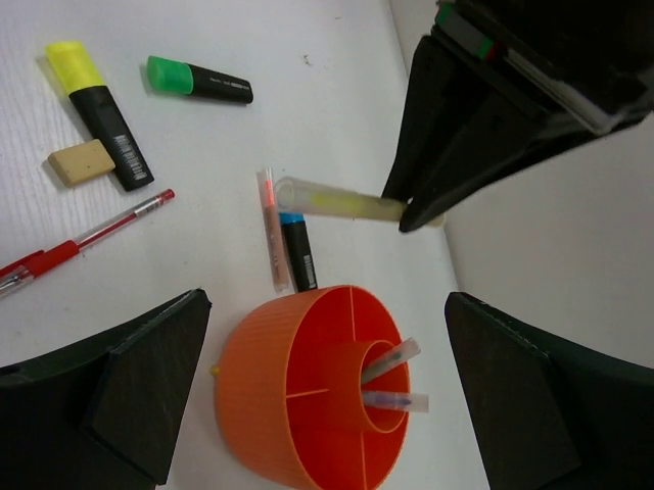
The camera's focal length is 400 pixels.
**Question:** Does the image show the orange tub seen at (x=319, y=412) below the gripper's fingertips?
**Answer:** Yes

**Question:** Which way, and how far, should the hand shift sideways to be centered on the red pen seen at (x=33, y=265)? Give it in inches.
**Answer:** Left: 7 in

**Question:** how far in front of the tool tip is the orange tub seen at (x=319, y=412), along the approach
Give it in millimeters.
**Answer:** 12 mm

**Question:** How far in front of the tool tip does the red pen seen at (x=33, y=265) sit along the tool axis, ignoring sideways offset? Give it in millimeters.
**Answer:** 58 mm

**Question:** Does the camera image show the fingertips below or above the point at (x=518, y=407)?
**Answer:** Above

